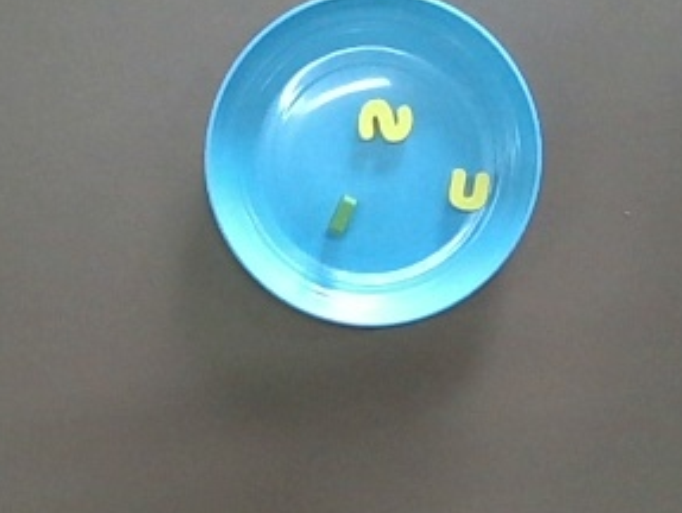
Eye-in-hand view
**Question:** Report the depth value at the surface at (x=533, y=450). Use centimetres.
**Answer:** 59.3 cm

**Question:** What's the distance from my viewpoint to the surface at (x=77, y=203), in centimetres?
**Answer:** 55.5 cm

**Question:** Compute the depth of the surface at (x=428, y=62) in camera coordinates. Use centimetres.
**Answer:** 55.6 cm

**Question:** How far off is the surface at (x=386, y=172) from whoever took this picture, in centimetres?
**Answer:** 56.3 cm

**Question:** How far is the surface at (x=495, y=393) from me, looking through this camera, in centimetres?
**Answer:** 58.7 cm

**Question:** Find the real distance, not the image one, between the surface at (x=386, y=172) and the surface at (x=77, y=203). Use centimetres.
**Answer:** 19.0 cm

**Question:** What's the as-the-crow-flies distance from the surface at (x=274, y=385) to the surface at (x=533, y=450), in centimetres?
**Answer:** 16.9 cm

